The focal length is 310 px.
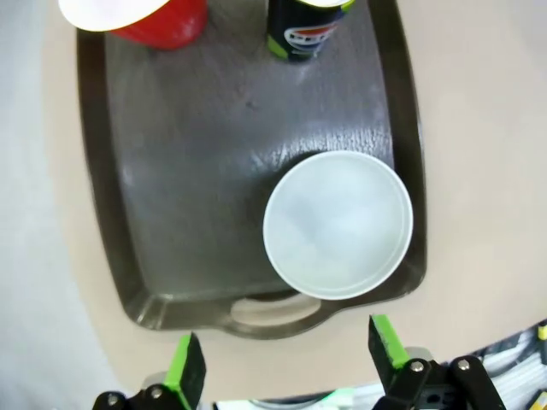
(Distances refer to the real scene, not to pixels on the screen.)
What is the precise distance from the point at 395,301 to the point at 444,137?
183 mm

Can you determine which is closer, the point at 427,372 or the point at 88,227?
the point at 427,372

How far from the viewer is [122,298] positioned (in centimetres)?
27.1

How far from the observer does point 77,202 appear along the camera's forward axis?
0.841 ft

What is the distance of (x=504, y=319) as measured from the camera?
0.351m

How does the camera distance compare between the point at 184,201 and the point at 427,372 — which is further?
the point at 184,201

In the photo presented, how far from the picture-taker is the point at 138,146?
252 millimetres

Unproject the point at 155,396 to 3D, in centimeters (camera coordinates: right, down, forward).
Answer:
(-3.5, 5.9, 8.3)

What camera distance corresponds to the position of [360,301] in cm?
30.2

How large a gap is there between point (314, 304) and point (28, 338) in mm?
353

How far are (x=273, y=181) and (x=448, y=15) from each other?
272 millimetres

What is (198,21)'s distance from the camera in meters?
0.212

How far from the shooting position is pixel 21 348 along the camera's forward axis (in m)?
0.287

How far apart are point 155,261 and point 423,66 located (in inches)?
12.81

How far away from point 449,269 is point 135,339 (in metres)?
0.357

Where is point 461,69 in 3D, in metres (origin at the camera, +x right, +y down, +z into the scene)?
(0.211, -0.154, 0.265)

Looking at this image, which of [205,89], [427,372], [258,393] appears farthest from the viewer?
[258,393]

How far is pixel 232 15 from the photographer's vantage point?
0.236 meters

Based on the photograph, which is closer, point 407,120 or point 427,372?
point 427,372

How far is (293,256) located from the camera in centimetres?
27.7

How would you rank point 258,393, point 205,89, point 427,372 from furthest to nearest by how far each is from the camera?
point 258,393
point 205,89
point 427,372

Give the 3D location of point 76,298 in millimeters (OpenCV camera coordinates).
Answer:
(-204, 93, 281)

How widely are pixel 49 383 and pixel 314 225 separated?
1.371 ft
